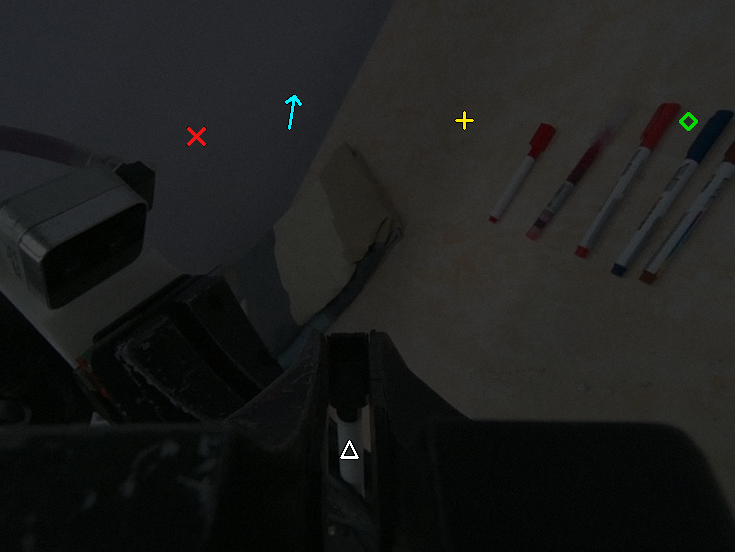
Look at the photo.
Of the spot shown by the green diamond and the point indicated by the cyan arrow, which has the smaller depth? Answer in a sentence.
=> I'd say the spot shown by the green diamond.
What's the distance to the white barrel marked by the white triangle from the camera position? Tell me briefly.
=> Roughly 16.2 centimetres.
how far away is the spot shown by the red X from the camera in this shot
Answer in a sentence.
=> It's 65.0 centimetres away.
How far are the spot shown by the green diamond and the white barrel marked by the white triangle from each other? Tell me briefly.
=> Estimated: 37.0 centimetres.
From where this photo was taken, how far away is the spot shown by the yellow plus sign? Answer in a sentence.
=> I'd say 51.6 centimetres.
